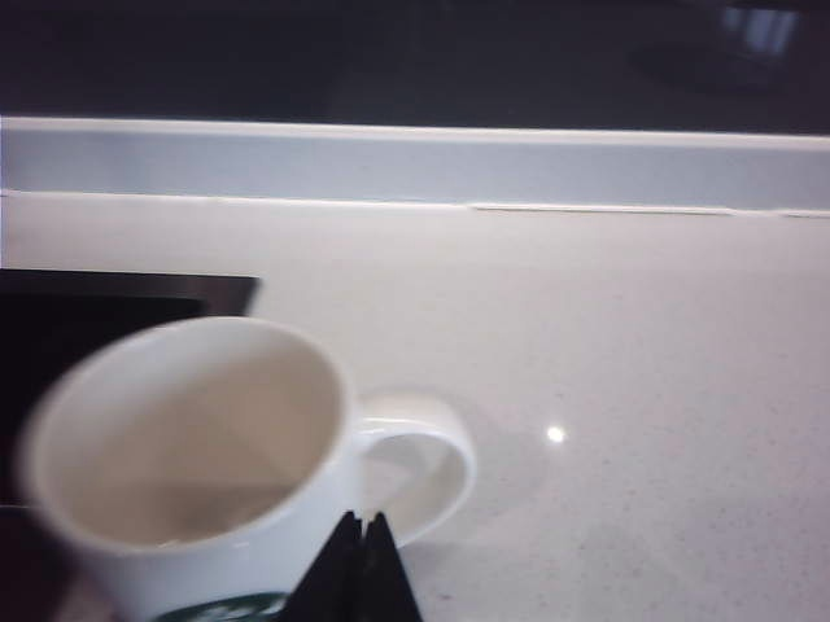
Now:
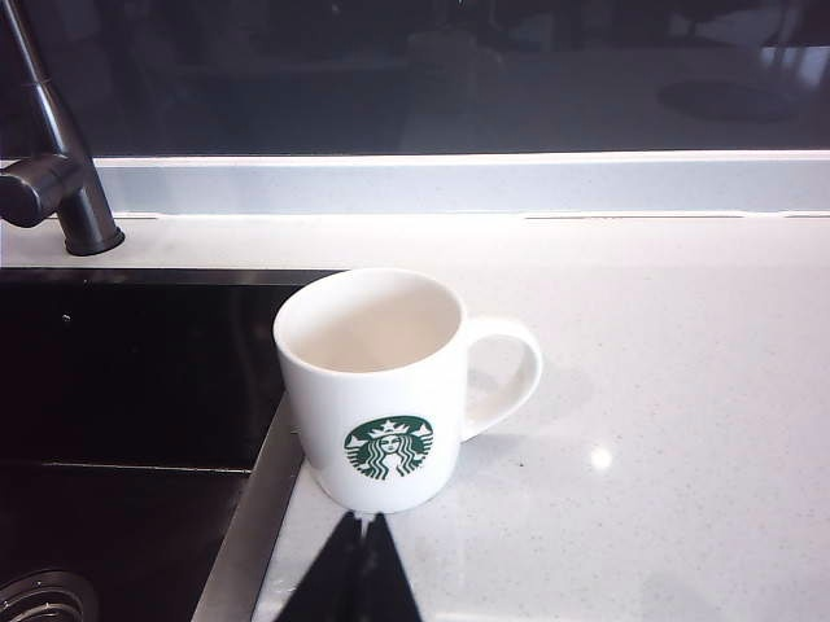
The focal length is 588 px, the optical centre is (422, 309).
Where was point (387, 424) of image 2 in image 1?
[216, 609]
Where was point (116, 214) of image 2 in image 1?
out of view
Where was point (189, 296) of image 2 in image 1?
[25, 309]
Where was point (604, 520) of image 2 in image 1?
out of view
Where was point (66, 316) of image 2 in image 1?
out of view
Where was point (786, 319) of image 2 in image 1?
[787, 360]
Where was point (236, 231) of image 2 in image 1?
[106, 215]
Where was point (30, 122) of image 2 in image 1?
out of view
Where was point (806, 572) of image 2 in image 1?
out of view
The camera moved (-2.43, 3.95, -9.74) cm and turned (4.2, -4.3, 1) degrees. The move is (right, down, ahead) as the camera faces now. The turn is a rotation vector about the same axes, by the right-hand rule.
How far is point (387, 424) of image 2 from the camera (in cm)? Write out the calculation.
Match in image 1: (216, 609)
Lens distortion: small
Without the rotation = (216, 609) rotated by (-4.2, 4.3, -1) degrees = (263, 661)
Disparity in y = 661 - 424 = 237 px
Pixels from centre = 661 - 309 = 352 px
Depth = (focal length × move down - pixels from centre × move ahead) / disparity = (588 × 3.95 - 352 × (-9.74)) / 237 = (2322.6 - (-3428.48)) / 237 = 5751.08 / 237 = 24.3 cm
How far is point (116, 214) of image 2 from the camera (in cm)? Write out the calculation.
Match in image 1: out of view, so can't triangulate
Depth ≈ 57.1 cm
